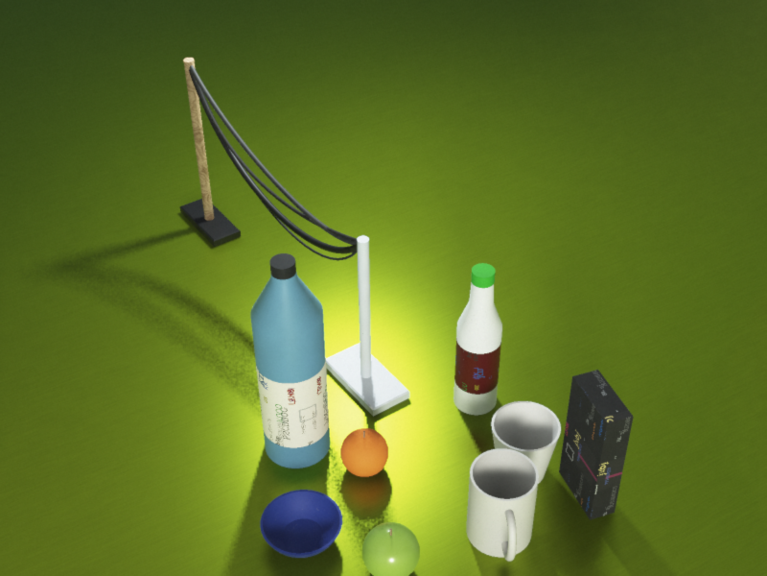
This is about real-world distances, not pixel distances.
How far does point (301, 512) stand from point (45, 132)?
1.085 m

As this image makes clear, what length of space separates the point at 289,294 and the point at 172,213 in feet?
2.208

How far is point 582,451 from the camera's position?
52.67 inches

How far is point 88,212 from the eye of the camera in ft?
6.197

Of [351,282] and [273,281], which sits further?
[351,282]

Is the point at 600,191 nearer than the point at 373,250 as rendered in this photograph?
No

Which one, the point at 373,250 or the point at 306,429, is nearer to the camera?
the point at 306,429

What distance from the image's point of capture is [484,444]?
57.67 inches

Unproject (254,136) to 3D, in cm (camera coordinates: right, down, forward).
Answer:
(-24.7, -28.9, 208.0)

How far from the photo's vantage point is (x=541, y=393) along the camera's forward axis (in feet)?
5.050

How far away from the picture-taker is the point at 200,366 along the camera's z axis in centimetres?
158.7

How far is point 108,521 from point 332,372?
378 millimetres

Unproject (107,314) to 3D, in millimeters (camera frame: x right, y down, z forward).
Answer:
(-425, 41, 1678)

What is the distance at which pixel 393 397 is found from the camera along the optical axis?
59.55 inches

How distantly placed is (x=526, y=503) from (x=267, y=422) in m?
0.352

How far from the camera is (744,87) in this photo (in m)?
2.214

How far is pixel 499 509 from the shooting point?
126.6cm

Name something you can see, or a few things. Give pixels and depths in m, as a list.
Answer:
- bottle (478, 347): 1.427 m
- bowl (301, 523): 1.358 m
